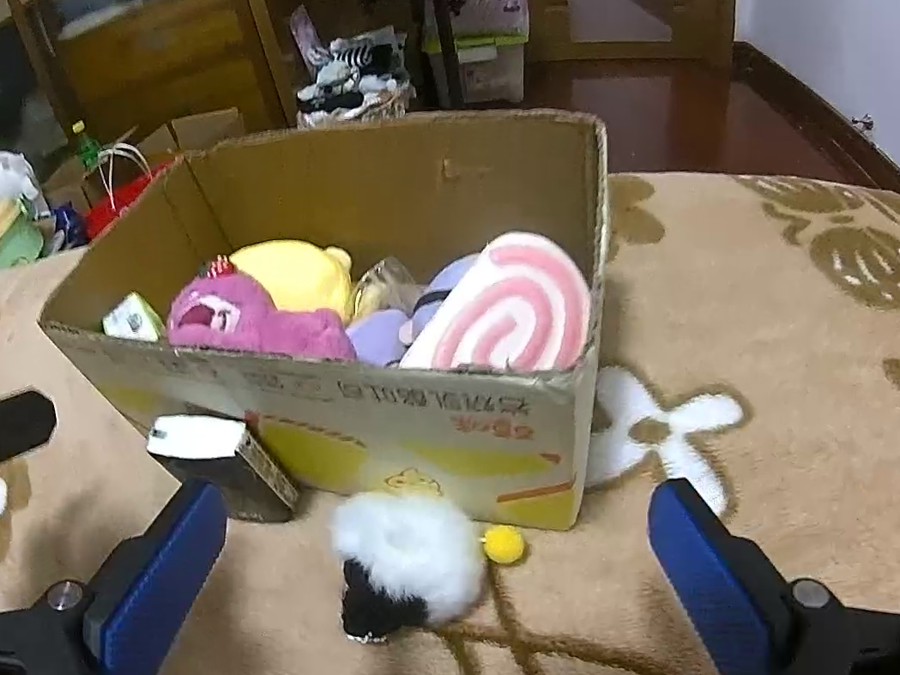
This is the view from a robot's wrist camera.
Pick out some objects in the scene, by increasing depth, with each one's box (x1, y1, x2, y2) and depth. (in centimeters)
white fluffy sheep toy: [332, 493, 484, 643], 17.1 cm
pink swirl plush: [400, 232, 591, 372], 17.6 cm
pink swirl plush: [167, 257, 356, 361], 21.4 cm
lavender plush toy: [347, 254, 477, 365], 24.6 cm
cardboard box: [40, 111, 607, 529], 26.7 cm
yellow plush toy: [229, 240, 353, 323], 27.2 cm
red gift bag: [84, 143, 170, 241], 86.7 cm
cardboard box: [42, 108, 245, 213], 100.0 cm

